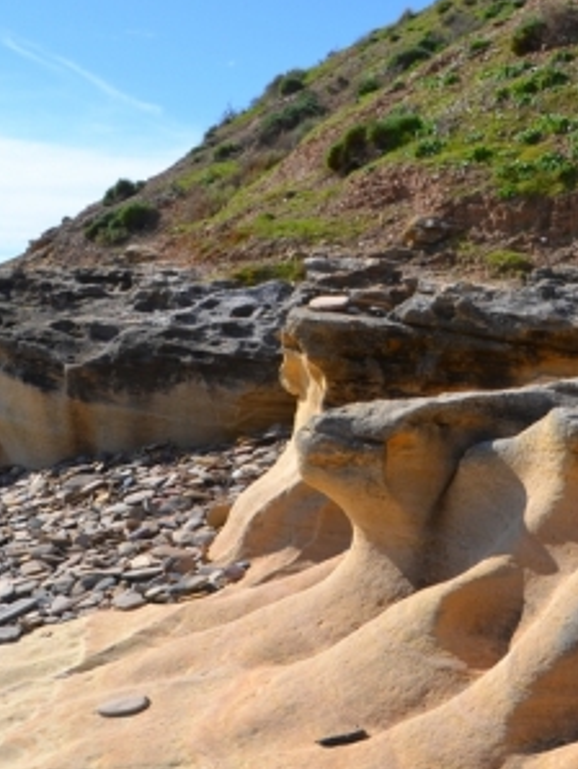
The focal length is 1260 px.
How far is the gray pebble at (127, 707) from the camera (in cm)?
459.4
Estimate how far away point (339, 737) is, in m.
3.82
